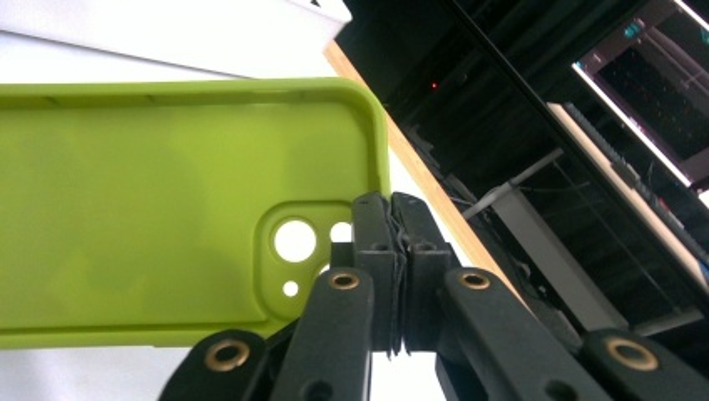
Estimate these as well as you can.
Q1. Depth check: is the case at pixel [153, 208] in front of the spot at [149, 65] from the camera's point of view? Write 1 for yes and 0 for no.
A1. 1

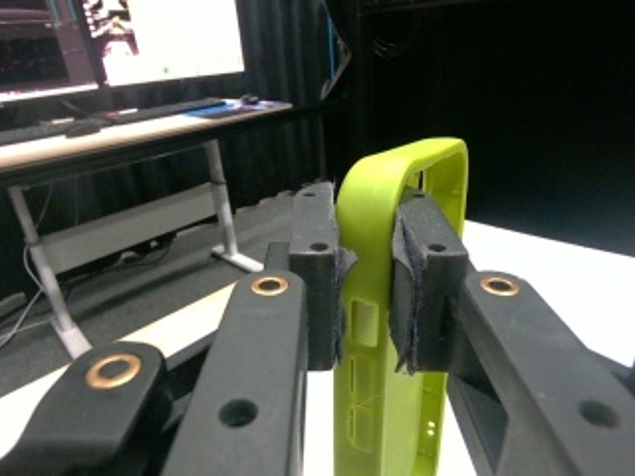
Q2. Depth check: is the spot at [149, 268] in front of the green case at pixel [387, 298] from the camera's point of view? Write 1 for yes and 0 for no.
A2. 0

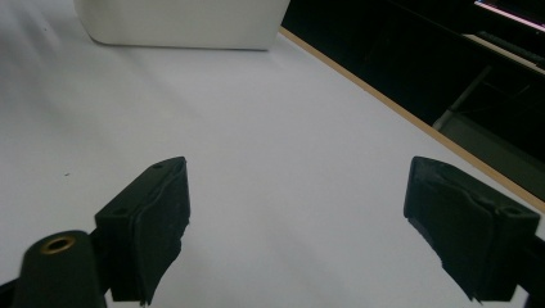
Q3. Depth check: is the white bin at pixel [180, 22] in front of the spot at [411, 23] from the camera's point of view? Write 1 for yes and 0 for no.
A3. 1

